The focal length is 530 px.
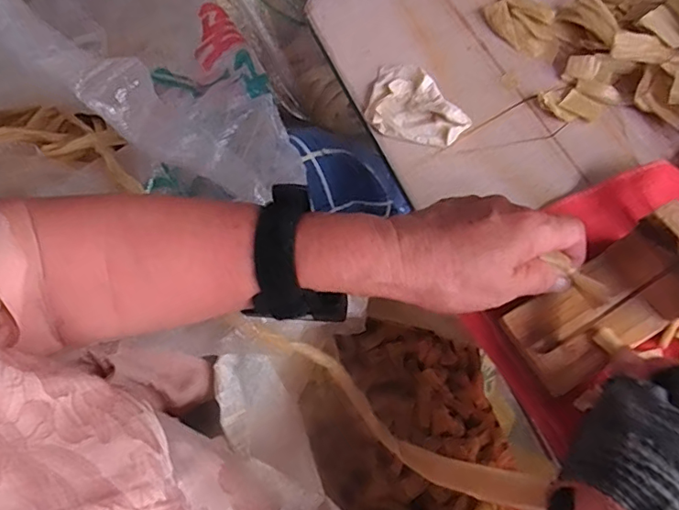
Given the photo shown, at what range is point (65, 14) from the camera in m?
0.630

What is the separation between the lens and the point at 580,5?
43.7cm

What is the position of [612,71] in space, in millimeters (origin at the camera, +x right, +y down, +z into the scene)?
(218, -147, 415)

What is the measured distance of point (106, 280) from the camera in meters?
0.270

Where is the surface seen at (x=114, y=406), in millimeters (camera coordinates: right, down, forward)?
(-93, 63, 221)

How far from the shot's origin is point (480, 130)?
41.5 cm

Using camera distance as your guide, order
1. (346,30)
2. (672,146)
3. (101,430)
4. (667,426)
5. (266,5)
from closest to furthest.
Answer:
1. (101,430)
2. (667,426)
3. (672,146)
4. (346,30)
5. (266,5)

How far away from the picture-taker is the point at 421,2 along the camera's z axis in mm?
467

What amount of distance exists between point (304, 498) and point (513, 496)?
15.4 cm

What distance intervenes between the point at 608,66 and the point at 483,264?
0.249 m

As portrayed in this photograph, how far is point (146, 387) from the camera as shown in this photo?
401 millimetres

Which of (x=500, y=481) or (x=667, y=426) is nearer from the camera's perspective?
(x=667, y=426)

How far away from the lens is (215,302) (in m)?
0.293

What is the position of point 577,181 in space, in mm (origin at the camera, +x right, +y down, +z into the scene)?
(180, -56, 393)

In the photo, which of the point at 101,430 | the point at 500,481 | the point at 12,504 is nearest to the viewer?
the point at 12,504

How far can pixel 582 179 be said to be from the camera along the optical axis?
0.393m

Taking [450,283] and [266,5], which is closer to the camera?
[450,283]

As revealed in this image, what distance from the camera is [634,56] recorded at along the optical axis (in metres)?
0.402

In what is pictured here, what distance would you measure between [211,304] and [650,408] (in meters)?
0.238

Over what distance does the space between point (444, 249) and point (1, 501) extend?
210 millimetres

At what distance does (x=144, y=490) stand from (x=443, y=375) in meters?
0.457

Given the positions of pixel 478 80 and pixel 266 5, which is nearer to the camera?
pixel 478 80
